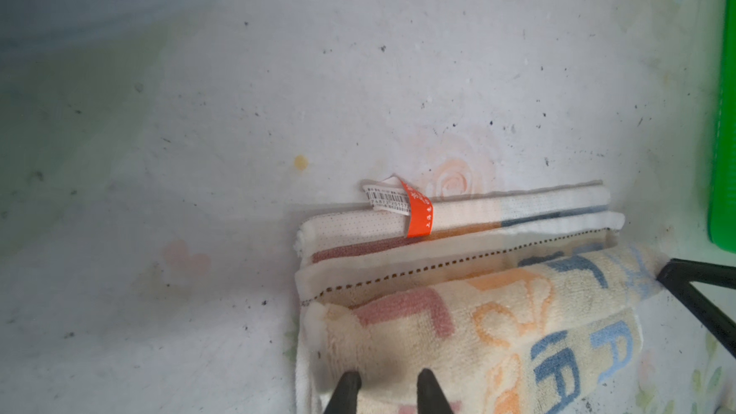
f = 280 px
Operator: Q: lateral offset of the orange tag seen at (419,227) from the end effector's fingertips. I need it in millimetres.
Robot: 17 mm right.
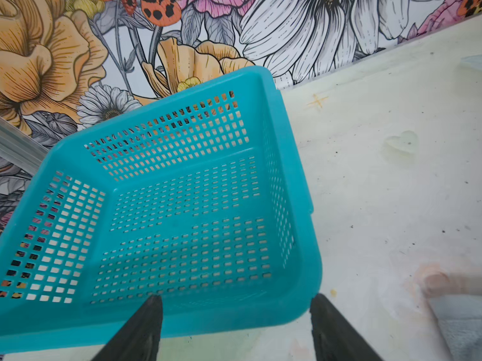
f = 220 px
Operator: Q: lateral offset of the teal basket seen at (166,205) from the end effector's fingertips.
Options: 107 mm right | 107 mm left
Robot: 107 mm left
